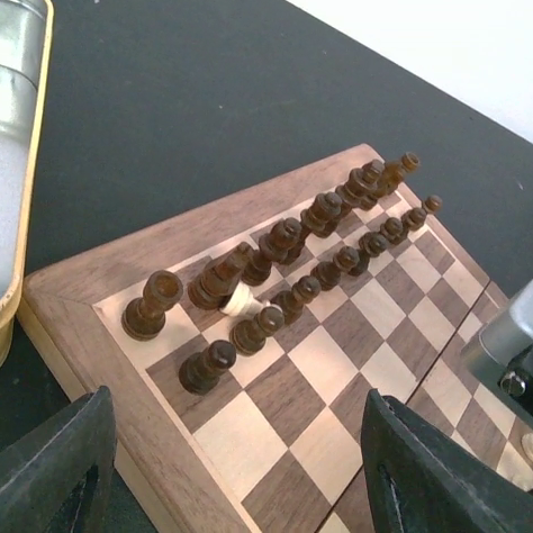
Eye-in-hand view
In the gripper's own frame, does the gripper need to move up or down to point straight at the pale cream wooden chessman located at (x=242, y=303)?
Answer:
down
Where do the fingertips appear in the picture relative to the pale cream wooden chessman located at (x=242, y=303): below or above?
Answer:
below
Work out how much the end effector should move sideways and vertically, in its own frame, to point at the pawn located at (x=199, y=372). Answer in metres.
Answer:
0.016 metres to the left / 0.037 metres down
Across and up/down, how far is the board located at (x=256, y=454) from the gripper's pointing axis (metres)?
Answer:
0.006 metres to the right / 0.070 metres down
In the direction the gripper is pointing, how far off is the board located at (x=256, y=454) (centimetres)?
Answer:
5.1 centimetres
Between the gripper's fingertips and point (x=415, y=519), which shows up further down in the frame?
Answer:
point (x=415, y=519)
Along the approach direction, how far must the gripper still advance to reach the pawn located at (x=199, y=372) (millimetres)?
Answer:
60 millimetres
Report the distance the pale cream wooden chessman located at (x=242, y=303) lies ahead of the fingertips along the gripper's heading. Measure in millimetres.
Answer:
94 millimetres
